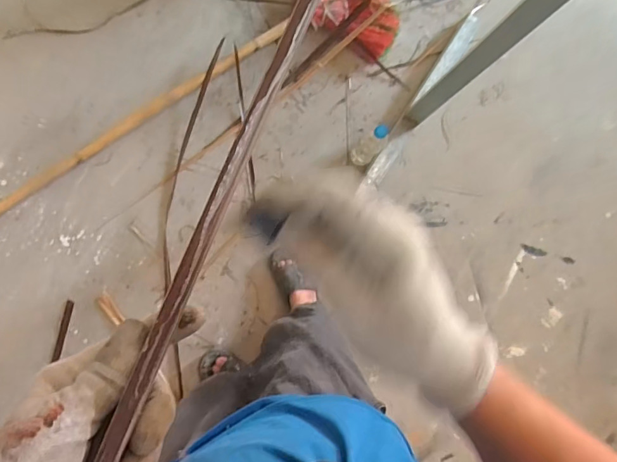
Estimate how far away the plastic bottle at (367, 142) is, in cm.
119.5
